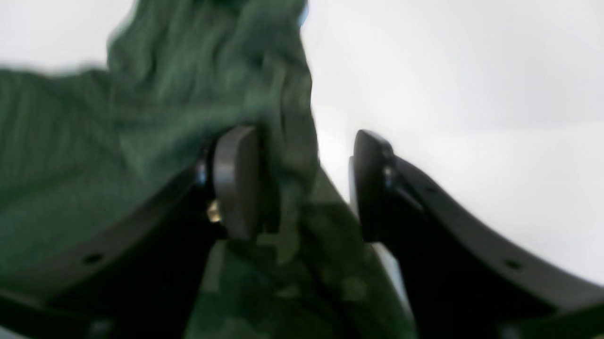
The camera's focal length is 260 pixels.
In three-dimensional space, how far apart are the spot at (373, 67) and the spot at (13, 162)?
around 0.222 m

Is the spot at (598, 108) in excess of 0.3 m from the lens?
nope

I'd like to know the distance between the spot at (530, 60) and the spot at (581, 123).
around 0.050 m

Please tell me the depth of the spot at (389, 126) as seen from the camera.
around 0.163 m

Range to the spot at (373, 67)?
around 0.167 m

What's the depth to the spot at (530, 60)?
around 0.161 m

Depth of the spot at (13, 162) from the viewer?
around 0.146 m

